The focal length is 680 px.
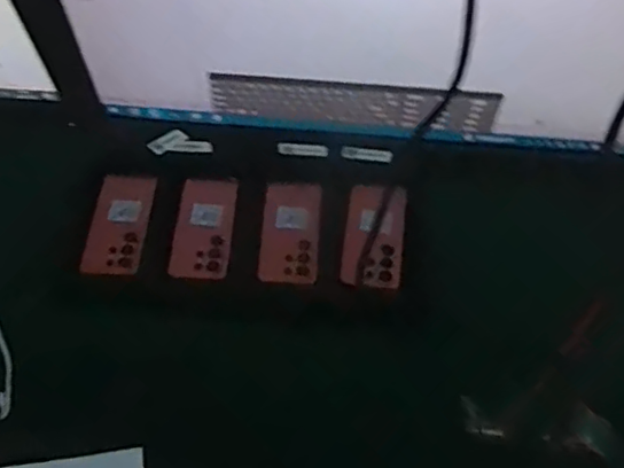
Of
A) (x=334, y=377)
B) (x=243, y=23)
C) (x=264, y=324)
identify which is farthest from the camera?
(x=264, y=324)

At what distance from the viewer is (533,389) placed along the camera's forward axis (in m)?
0.782

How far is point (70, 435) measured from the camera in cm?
86.9

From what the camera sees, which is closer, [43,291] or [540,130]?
[540,130]

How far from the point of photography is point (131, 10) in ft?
1.168

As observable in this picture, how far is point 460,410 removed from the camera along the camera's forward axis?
0.783 m

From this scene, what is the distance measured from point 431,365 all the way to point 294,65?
53.0 centimetres

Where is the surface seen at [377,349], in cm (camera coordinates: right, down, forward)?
(8.3, 14.5, 86.1)

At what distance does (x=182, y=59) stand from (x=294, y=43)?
0.064 m

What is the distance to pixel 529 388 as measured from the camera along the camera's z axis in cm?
78.4

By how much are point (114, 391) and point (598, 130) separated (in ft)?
2.323

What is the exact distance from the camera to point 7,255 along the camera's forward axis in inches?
33.18

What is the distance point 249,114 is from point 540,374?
531 millimetres

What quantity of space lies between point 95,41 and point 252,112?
9.9cm

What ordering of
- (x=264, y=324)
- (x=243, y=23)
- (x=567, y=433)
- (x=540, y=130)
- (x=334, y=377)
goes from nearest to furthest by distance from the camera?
(x=243, y=23) → (x=540, y=130) → (x=567, y=433) → (x=334, y=377) → (x=264, y=324)

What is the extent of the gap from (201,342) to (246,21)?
0.633 m

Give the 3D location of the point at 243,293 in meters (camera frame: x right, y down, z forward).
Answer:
(-0.093, 0.080, 0.924)

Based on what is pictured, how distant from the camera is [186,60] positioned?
0.381 m

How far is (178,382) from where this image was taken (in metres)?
0.920

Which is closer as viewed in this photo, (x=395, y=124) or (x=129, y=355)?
(x=395, y=124)

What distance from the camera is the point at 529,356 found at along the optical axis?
0.798m

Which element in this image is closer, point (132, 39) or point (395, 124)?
point (132, 39)

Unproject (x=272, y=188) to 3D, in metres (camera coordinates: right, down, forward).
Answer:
(-0.055, -0.063, 0.947)
